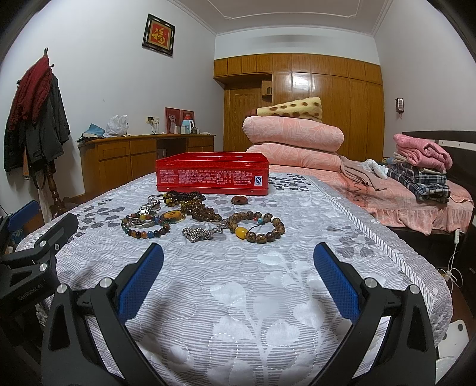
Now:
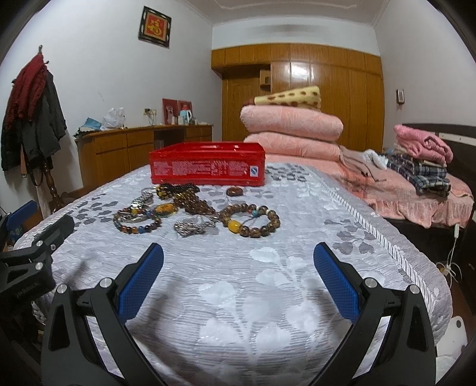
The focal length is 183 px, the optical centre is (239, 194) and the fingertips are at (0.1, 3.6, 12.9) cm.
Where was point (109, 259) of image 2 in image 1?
[119, 262]
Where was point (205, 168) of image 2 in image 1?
[211, 177]
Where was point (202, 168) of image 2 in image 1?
[208, 177]
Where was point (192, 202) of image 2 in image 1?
[199, 209]
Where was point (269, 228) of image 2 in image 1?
[274, 234]
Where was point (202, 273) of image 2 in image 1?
[212, 275]
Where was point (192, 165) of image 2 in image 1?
[198, 174]
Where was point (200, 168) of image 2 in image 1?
[206, 177]
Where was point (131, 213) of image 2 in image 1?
[139, 219]
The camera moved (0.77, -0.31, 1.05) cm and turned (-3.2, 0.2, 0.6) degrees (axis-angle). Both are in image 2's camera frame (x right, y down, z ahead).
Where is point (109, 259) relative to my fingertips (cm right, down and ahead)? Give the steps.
In image 1: (119, 262)
Lens distortion: too large to triangulate
Estimated depth: about 13.7 cm
Right of the camera: about -12.6 cm
Down from the camera: about 6.4 cm
From the fingertips = (right, down, depth) - fingertips = (-12.6, 6.4, 13.7) - (0.1, 3.6, 12.9) = (-12.7, 2.8, 0.8) cm
If I closed now, would that point be between the fingertips? no
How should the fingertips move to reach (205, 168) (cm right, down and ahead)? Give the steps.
In image 1: (211, 177)
Lens distortion: small
Without the rotation = (211, 177) rotated by (3.2, -0.2, -0.6) degrees = (210, 167)
Parallax in x = 210 - 205 = 5 px, too small to triangulate
Estimated depth: about 35.3 cm
Right of the camera: about -6.5 cm
Down from the camera: about -5.2 cm
From the fingertips = (right, down, depth) - fingertips = (-6.5, -5.2, 35.3) - (0.1, 3.6, 12.9) = (-6.6, -8.8, 22.4) cm
If I closed now, would that point be between the fingertips? no
